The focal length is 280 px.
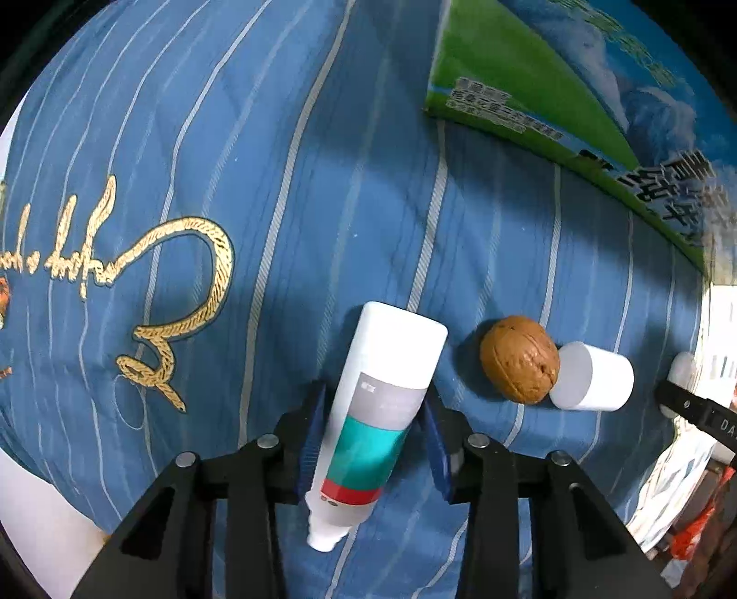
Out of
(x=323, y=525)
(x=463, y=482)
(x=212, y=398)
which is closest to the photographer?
(x=463, y=482)

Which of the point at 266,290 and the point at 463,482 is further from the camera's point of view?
the point at 266,290

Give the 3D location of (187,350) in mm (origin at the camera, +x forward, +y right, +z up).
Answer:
(125, -95, -20)

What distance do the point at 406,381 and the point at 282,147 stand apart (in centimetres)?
11.6

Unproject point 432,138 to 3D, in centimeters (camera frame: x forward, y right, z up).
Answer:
(11.2, 2.9, 8.1)

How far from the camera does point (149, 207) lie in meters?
0.114

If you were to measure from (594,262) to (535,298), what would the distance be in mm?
48

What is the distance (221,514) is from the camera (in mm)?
131

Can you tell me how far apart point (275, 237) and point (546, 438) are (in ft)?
0.606

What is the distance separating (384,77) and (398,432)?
0.163m

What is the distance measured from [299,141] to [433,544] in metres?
0.252

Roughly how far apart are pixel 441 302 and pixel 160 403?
16.9cm

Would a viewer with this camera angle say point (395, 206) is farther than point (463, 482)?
Yes

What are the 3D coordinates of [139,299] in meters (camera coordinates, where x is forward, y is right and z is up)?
(0.121, -0.131, 0.007)

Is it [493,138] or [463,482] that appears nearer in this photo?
[463,482]

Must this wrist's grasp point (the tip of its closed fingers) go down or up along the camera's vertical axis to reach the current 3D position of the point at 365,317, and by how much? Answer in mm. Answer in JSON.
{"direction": "up", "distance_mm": 33}

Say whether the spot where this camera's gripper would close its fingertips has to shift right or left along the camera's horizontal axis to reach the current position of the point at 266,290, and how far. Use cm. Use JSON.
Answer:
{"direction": "left", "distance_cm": 4.7}

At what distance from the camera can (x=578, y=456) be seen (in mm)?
136

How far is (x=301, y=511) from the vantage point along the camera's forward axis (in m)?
0.135

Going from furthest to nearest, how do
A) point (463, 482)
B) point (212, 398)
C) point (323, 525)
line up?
point (212, 398), point (323, 525), point (463, 482)

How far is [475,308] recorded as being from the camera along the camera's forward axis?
4.84 inches

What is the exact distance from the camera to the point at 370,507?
0.325ft

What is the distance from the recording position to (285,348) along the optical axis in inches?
4.91

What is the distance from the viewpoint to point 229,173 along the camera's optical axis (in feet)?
0.373

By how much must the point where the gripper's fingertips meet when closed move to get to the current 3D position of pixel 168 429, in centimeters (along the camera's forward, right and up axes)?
(0.0, -12.4, -3.8)

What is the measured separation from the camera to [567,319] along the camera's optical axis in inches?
4.87

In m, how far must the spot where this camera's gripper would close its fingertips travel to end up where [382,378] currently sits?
0.041
